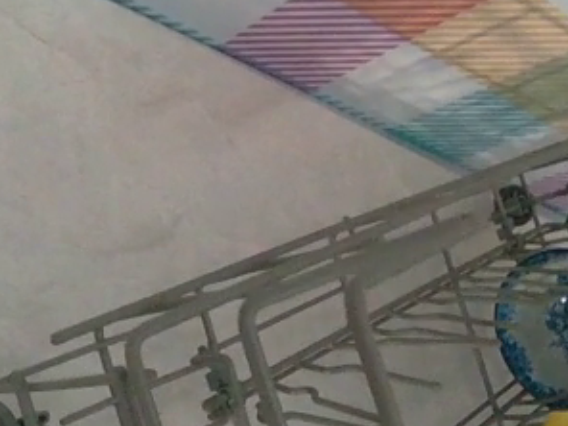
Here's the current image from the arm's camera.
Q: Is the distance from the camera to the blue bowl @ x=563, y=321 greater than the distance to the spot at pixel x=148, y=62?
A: Yes
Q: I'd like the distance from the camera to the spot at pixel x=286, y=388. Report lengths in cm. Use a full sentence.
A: The distance from the camera to the spot at pixel x=286, y=388 is 45 centimeters.
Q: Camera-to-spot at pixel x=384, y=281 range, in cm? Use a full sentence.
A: In camera coordinates, the spot at pixel x=384, y=281 has a depth of 51 centimeters.
